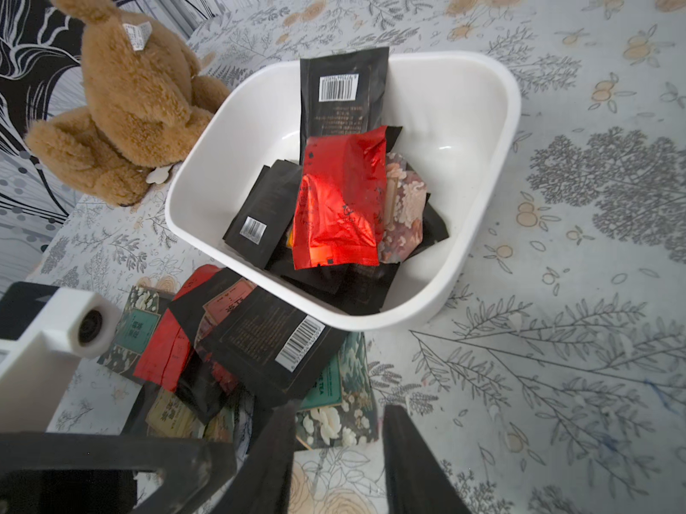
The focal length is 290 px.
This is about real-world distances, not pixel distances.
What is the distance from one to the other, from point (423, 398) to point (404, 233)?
3.54 inches

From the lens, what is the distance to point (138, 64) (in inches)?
11.27

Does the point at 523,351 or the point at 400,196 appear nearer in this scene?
the point at 523,351

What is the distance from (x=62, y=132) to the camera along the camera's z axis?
31.4cm

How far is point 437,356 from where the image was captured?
171mm

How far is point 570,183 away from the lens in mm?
178

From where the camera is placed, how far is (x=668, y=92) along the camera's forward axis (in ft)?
0.57

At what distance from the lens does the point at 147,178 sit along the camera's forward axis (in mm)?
389

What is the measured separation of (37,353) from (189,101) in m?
0.31

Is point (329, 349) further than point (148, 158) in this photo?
No

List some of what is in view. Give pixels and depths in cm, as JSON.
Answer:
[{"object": "shiny red foil sachet", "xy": [338, 213], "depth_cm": 16.4}, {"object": "brown plush toy", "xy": [131, 101], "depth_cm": 30.0}, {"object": "long black barcoded sachet", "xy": [343, 97], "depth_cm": 21.3}, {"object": "green-labelled sachet", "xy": [326, 392], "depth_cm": 18.3}]

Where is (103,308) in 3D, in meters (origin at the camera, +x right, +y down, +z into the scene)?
(-0.143, 0.029, 0.169)

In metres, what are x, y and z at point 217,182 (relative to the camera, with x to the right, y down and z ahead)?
(-0.119, -0.066, 0.271)

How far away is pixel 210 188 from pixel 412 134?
0.607ft

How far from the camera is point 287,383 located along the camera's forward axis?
0.17 meters

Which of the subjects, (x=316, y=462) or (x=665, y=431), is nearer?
(x=665, y=431)

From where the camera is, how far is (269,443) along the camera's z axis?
0.07 meters

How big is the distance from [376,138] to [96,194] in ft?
1.31
